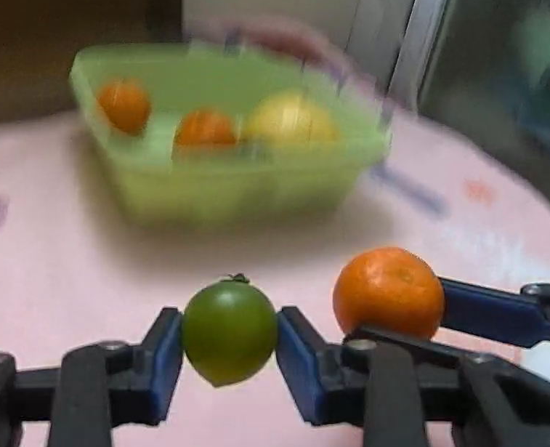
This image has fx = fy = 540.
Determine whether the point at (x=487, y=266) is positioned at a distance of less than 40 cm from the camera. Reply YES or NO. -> YES.
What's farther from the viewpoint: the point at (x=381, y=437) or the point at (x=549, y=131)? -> The point at (x=549, y=131).
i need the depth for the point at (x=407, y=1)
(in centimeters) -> Approximately 60.3 cm.
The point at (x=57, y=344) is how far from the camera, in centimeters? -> Approximately 20.9 cm.
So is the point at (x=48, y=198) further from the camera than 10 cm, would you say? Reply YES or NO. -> YES.
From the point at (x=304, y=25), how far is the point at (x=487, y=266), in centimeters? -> Approximately 37.8 cm.
